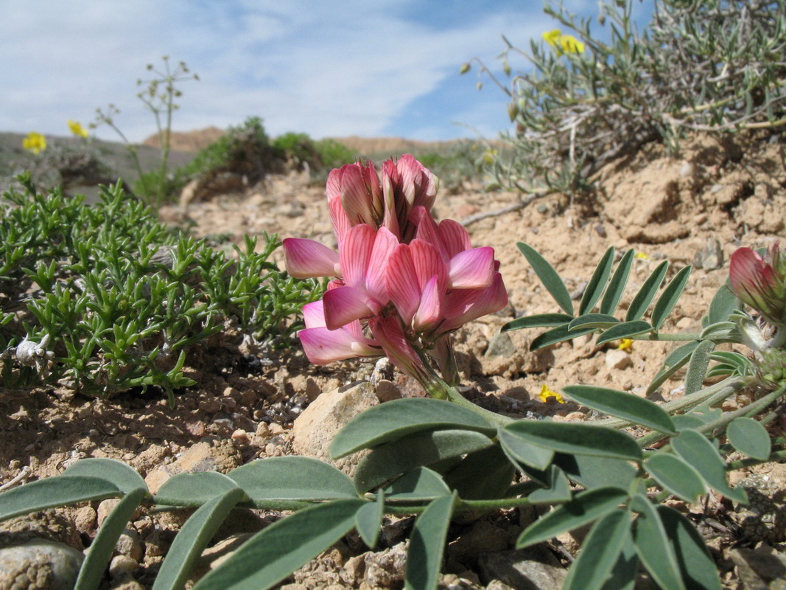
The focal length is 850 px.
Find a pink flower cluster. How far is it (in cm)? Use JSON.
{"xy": [390, 270], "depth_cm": 17.1}
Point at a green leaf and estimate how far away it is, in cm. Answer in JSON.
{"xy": [404, 424], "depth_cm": 15.6}
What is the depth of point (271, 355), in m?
0.26
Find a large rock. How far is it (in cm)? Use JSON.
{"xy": [331, 423], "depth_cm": 20.0}
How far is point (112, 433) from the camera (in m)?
0.22
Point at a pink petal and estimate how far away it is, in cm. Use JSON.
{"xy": [402, 283], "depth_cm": 17.3}
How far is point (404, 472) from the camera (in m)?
0.17
